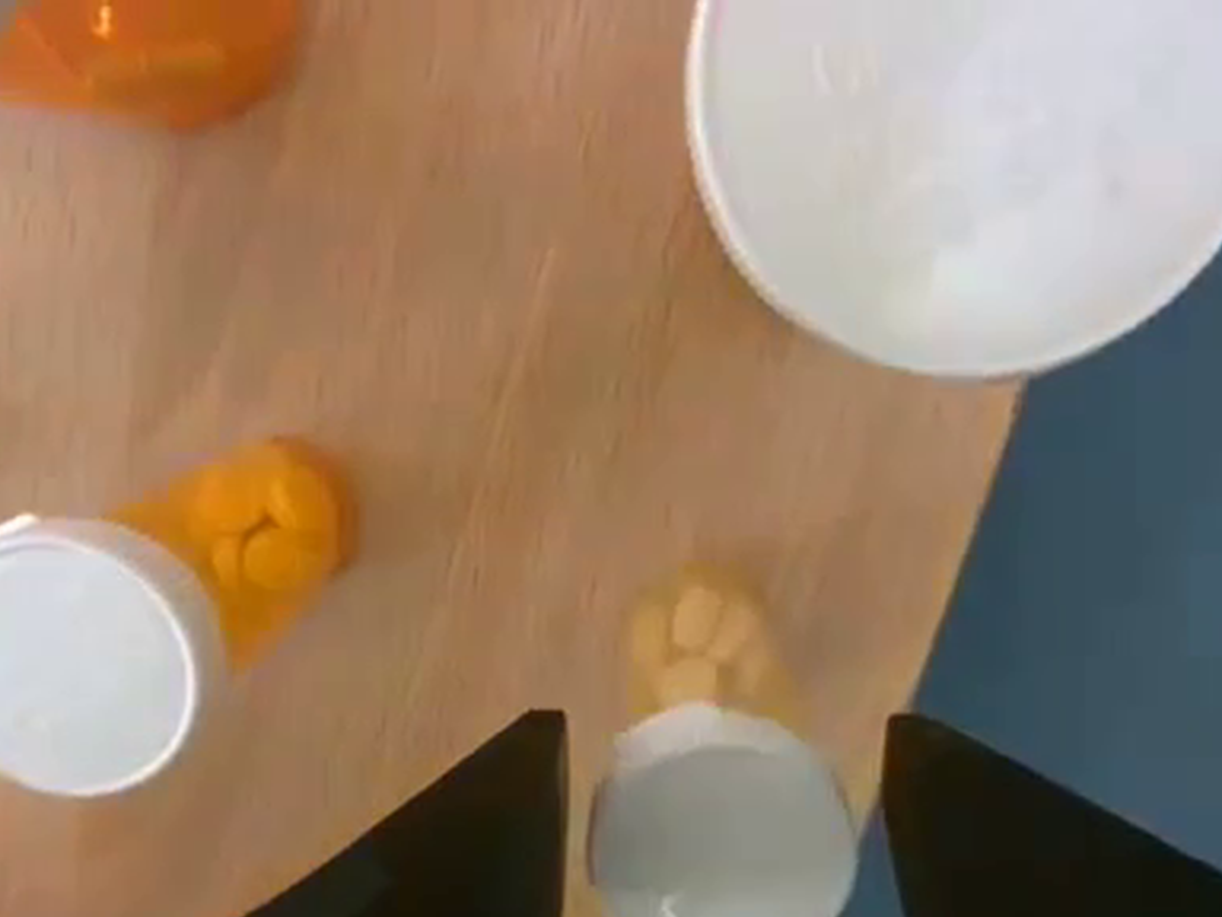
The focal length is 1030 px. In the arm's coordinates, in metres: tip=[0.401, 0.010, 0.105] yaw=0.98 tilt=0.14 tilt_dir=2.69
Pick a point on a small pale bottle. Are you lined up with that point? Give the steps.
Small pale bottle: at (717, 835)
Going straight down, the gripper lands at: (731, 755)
Gap right in the image ≈ -0.002 m
Gap up in the image ≈ -0.004 m
Image right, in the arm's axes = (cos(yaw), sin(yaw)) = (cos(0.98), sin(0.98)) = (0.557, 0.830)
Image up, in the arm's axes = (-sin(yaw), cos(yaw)) = (-0.830, 0.557)
Move = gap right · image right + gap up · image up = -0.002 · (0.557, 0.830) + (-0.004) · (-0.830, 0.557) = (0.002, -0.004) m
Goal = tip + move = (0.401, 0.010) + (0.002, -0.004) = (0.403, 0.006) m
Distance to move = √(0.002² + (-0.004)²) = 0.004 m
Lined up (within 0.02 m)? 0.004 < 0.02, so yes
